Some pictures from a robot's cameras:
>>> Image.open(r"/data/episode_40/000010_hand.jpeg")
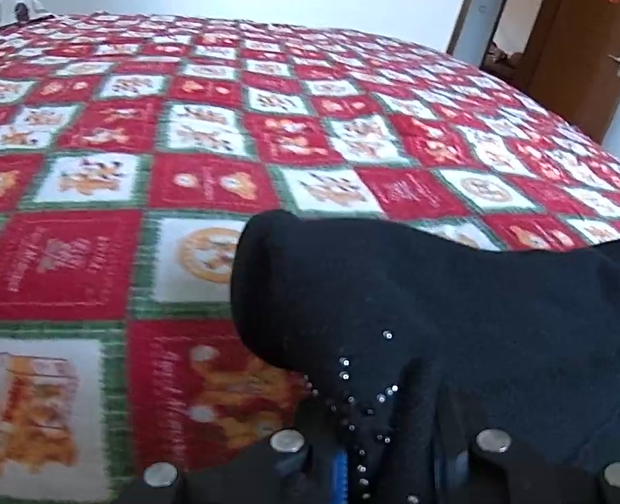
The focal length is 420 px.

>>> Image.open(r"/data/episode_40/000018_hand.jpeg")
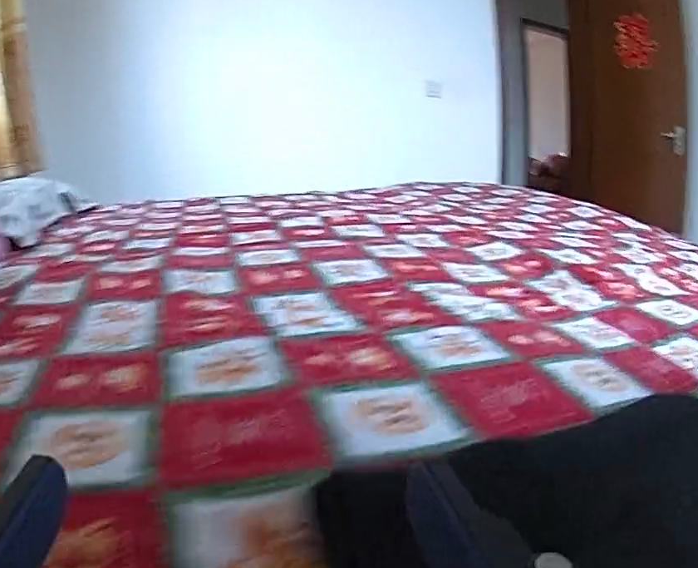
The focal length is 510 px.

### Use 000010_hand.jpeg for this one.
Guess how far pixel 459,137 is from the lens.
52.0 cm.

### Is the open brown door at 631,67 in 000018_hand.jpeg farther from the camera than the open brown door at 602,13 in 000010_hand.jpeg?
Yep.

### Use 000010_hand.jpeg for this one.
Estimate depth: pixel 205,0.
192.4 cm.

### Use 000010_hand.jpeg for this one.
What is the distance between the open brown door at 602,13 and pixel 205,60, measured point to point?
270.6 cm.

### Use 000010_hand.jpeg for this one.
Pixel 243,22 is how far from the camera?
120.6 cm.

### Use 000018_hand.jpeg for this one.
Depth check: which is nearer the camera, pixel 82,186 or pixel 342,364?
Pixel 342,364.

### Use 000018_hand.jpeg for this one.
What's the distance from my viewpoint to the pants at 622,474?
24.6 cm.

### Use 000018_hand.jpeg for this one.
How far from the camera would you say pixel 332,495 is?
22.9 cm.

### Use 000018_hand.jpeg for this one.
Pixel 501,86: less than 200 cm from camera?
Nope.

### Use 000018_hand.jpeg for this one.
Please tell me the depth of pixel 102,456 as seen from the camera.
25.9 cm.

